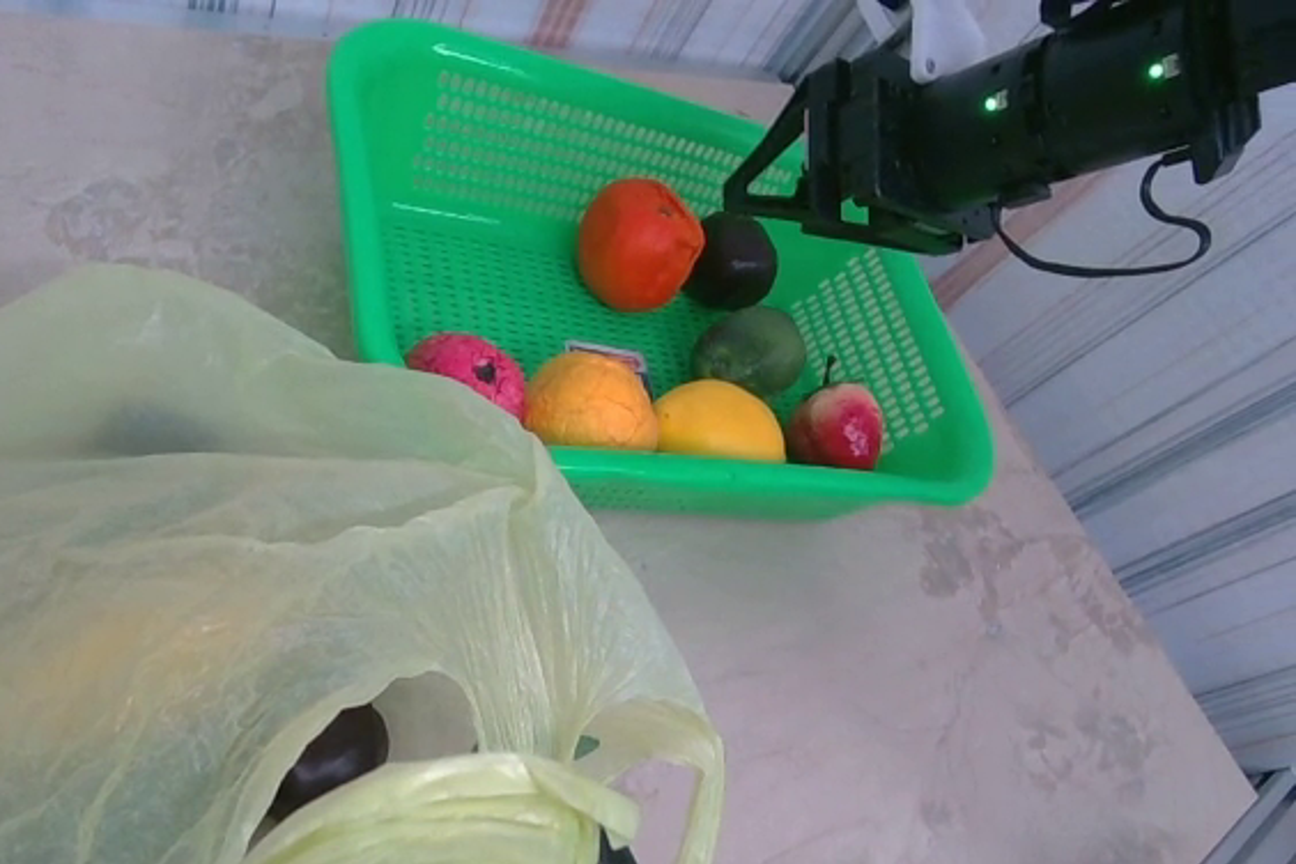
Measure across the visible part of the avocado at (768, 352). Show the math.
Real size: about 6.1 cm
Edge pixels: (704, 333), (804, 363)
Apparent size = sqrt((804 - 704)^2 + (363 - 333)^2) = 104 px
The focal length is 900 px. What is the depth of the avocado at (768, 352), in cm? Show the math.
Depth = focal length * real size / apparent size = 900 * 6.1 / 104 = 52.8 cm
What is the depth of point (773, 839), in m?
0.447
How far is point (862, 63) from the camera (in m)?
0.381
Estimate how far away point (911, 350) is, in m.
0.555
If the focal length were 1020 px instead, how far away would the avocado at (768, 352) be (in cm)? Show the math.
Depth = focal length * real size / apparent size = 1020 * 6.1 / 104 = 59.8 cm
